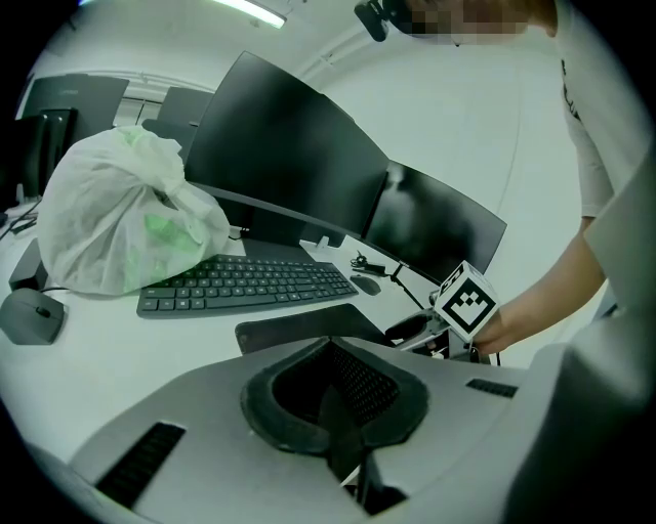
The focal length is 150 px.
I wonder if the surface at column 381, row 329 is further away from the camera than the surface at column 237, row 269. yes
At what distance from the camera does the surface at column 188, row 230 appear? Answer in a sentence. Along the camera's viewing axis, the surface at column 188, row 230 is 15.9 centimetres out.
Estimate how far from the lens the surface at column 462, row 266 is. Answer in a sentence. Looking through the camera, the surface at column 462, row 266 is about 17.6 centimetres away.
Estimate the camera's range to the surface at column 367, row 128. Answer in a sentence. The distance between the lens and the surface at column 367, row 128 is 100.8 centimetres.
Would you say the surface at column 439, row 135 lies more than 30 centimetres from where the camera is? yes
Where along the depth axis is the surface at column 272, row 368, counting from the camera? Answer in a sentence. The distance from the camera to the surface at column 272, row 368 comes out to 6.0 centimetres.
